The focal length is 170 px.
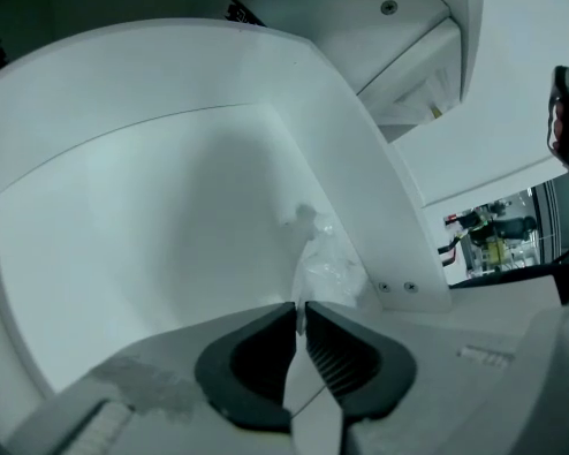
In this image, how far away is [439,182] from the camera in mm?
548

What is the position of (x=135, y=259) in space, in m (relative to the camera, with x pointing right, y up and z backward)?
(-0.101, -0.024, -0.099)

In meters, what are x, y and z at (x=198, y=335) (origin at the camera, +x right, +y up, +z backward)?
(-0.037, -0.048, -0.067)

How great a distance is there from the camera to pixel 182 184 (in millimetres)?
119

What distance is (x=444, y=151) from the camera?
0.494 meters

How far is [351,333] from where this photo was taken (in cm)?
6.8

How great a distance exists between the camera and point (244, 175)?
144 mm

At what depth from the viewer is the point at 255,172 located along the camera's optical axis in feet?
0.488

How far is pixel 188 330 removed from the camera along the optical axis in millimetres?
70

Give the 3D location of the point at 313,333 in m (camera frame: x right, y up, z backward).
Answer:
(0.017, -0.064, -0.097)

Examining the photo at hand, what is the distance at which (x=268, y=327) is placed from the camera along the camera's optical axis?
8.1cm

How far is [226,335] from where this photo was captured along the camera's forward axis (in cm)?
6.9
